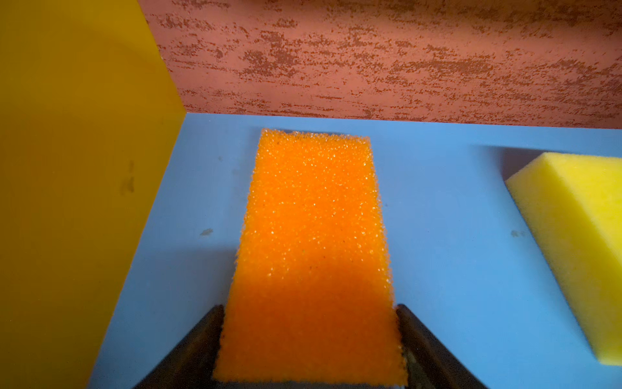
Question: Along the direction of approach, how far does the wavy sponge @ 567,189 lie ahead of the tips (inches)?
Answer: Around 1.7 in forward.

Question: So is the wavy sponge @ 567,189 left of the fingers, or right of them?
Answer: Right!

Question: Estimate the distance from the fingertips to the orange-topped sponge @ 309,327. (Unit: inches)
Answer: 0.5 in.

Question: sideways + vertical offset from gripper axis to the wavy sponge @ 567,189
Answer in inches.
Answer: Go 5.6 in right and 1.4 in up.

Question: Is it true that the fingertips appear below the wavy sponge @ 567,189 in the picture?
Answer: Yes.

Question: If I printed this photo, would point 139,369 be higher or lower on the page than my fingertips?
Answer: In the photo, point 139,369 appears lower than the fingertips.

